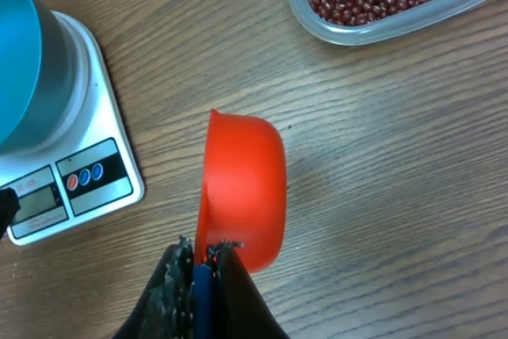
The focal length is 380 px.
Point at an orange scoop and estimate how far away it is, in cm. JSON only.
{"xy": [242, 195], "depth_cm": 12.5}
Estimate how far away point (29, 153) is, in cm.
36.8
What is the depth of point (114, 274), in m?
0.354
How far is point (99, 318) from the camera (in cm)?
35.3
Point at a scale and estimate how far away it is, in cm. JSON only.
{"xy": [74, 180], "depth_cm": 35.5}
